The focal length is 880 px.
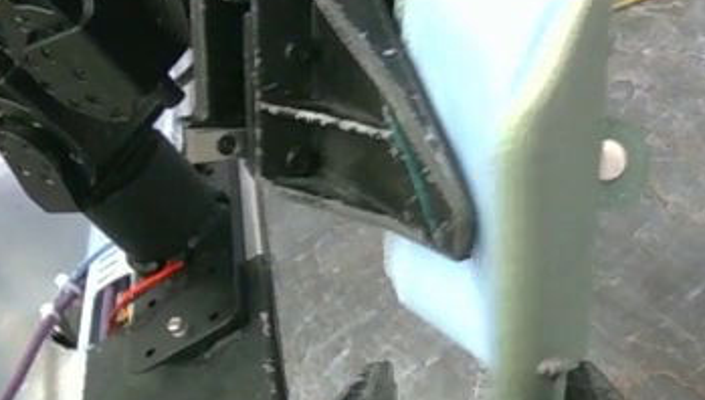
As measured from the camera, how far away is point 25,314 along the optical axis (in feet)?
1.96

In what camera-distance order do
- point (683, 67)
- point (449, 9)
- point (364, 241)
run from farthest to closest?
point (364, 241) > point (683, 67) > point (449, 9)

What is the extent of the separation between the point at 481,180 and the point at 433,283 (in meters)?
0.04

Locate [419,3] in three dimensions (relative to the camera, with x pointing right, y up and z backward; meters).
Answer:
(0.017, 0.046, -0.212)

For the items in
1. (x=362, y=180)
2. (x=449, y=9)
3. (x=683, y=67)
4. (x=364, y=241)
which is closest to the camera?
(x=449, y=9)

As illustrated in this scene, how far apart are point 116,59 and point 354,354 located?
0.16 metres

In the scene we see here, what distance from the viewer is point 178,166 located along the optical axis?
19.93 inches

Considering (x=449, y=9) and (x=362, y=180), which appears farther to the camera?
(x=362, y=180)

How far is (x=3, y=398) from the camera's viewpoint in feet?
1.69

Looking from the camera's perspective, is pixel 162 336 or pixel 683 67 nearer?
pixel 683 67

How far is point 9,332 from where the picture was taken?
589 millimetres

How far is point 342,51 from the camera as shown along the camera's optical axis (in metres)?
0.24

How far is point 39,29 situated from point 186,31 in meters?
0.07

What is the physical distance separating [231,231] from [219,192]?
3.8 cm

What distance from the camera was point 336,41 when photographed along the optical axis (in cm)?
24.4

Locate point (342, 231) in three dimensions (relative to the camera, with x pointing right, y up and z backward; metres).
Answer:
(-0.004, -0.017, -0.473)

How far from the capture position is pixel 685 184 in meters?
0.36

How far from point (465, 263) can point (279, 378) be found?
0.757 ft

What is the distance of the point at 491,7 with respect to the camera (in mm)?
181

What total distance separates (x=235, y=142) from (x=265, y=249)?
24.6 cm

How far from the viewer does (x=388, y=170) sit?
0.744 ft

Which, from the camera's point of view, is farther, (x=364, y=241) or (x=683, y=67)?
(x=364, y=241)

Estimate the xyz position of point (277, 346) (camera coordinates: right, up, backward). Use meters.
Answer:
(-0.036, -0.073, -0.440)
